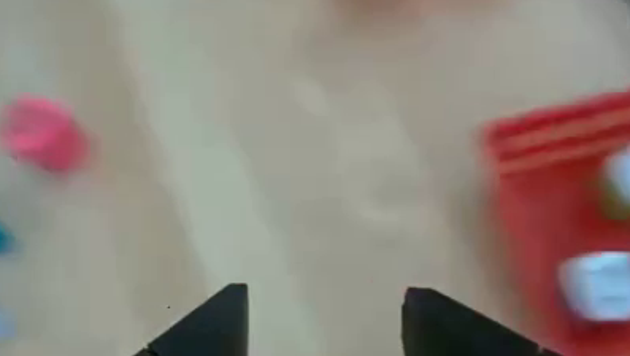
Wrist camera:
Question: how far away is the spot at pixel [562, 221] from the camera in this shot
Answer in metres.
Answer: 0.282m

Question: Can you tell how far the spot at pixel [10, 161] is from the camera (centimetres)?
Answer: 33.0cm

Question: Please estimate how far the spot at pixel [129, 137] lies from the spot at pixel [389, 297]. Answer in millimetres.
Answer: 192mm

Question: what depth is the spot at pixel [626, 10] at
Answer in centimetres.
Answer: 33.2cm

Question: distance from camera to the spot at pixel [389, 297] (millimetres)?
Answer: 278mm

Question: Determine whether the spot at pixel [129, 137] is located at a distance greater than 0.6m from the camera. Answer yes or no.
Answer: no

